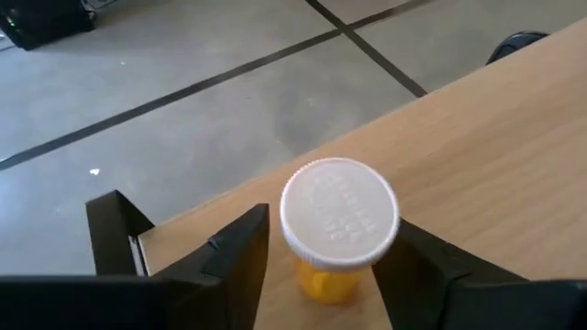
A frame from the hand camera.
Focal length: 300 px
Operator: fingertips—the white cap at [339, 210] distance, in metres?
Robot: 0.040 metres away.
